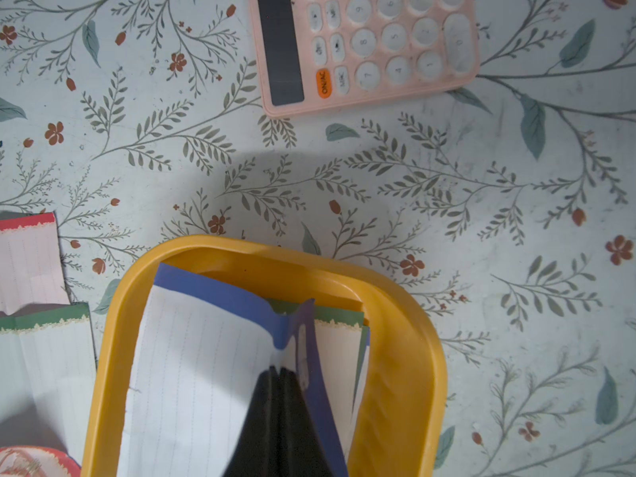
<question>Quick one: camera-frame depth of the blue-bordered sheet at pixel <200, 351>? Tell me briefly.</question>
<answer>0.107 metres or so.</answer>
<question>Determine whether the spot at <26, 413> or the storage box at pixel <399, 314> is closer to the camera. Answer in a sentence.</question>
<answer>The storage box at pixel <399, 314> is nearer the lens.</answer>
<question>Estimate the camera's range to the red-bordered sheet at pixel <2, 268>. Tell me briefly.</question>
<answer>Roughly 0.176 metres.</answer>
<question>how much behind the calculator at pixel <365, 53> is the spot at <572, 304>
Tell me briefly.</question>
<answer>Something like 0.029 metres.</answer>
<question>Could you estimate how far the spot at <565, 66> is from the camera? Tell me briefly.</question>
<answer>Depth: 0.198 metres.</answer>
